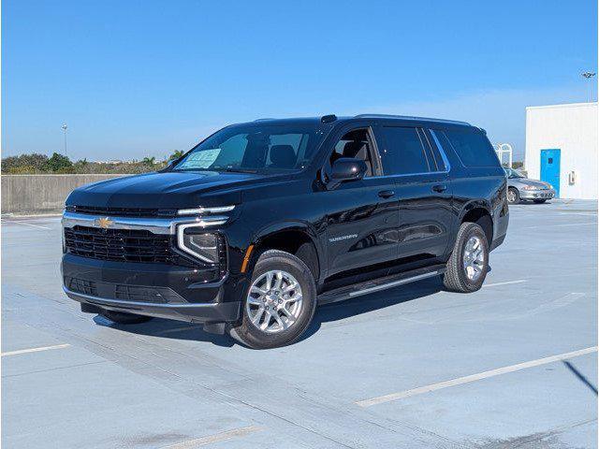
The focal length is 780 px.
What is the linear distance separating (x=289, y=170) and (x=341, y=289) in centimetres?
119

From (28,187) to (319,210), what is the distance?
2299 cm

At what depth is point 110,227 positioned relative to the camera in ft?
20.4

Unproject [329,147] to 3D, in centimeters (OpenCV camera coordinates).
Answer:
(28, -72, 720)

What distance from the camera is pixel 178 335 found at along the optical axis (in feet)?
23.1

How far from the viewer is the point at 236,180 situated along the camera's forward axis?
6.49 meters

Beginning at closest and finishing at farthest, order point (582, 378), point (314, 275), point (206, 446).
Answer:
point (206, 446)
point (582, 378)
point (314, 275)

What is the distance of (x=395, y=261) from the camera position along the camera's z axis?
25.7 feet

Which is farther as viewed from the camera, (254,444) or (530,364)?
(530,364)

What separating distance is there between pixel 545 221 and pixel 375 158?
46.0 feet

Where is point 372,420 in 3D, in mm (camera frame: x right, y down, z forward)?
(441, 1177, 4660)

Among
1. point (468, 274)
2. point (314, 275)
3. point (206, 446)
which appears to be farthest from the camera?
point (468, 274)

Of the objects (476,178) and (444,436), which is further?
(476,178)

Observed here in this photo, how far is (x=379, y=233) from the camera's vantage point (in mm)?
7469

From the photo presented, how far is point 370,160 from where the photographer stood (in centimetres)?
775

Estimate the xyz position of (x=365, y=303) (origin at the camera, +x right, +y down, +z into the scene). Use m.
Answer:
(0.73, 0.87, 8.58)

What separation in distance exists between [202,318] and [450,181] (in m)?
3.86

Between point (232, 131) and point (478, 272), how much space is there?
3.47 meters

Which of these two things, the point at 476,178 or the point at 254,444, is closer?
the point at 254,444

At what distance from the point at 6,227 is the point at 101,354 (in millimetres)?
15293

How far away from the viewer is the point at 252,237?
6.12 meters

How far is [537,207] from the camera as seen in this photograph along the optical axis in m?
27.5

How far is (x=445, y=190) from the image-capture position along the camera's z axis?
28.2 ft
